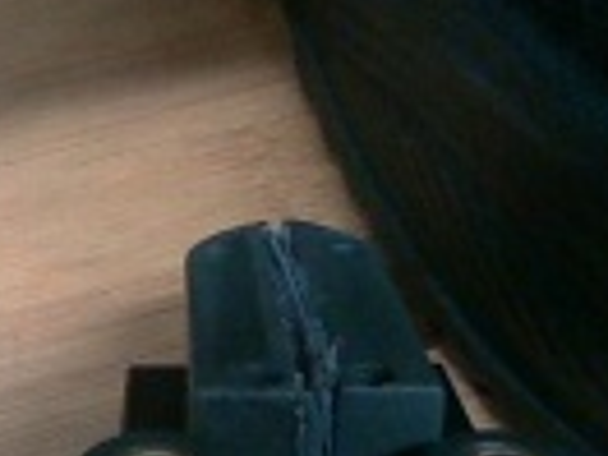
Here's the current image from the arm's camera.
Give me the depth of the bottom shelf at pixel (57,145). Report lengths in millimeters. ~139 mm
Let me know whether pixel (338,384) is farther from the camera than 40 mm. yes
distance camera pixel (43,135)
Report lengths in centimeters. ~14.0 cm
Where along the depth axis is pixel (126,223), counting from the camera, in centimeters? ~13.1 cm
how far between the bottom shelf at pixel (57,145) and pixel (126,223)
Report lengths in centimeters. ~1.8 cm
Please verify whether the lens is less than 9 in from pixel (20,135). yes
